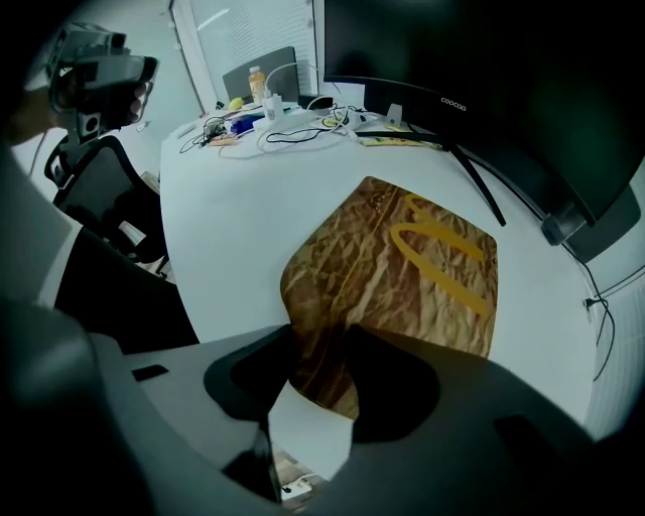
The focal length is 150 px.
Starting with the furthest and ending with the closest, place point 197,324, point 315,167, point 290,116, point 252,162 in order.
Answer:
point 290,116 > point 252,162 > point 315,167 > point 197,324

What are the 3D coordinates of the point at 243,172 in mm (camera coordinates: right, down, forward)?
(-138, -141, 224)

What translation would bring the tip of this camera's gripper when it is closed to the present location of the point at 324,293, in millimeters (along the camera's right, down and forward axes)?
(7, -19, 25)

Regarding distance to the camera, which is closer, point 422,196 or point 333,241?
point 333,241

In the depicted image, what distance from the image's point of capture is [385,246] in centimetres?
14.4

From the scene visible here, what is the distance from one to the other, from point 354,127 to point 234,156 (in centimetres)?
27.0

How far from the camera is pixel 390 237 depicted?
0.15 metres

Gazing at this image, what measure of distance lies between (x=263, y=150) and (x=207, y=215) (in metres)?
0.18

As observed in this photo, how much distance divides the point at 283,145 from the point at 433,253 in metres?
0.32

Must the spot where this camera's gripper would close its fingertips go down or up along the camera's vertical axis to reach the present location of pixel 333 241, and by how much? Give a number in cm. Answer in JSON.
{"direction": "up", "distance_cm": 6.7}

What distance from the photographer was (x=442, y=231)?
0.489ft

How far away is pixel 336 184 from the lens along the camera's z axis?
19.1cm

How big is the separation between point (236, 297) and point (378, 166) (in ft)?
0.84

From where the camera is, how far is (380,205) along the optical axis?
0.17m

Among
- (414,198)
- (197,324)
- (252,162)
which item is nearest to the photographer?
(197,324)

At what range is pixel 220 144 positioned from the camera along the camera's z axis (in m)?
0.31

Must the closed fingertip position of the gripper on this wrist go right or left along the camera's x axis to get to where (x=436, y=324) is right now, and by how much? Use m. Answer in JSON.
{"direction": "right", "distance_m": 0.103}

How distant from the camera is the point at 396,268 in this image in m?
0.13

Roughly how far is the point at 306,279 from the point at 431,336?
0.12 metres

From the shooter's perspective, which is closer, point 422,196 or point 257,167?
point 422,196

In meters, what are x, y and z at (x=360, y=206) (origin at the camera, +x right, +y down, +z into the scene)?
(0.042, -0.057, 0.170)

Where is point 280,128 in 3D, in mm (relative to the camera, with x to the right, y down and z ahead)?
(-103, -300, 292)

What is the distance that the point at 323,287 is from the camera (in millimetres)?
134

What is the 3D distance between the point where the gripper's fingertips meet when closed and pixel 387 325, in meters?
0.06

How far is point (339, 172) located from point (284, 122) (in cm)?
24.0

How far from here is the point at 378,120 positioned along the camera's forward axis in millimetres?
319

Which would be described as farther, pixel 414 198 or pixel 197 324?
pixel 414 198
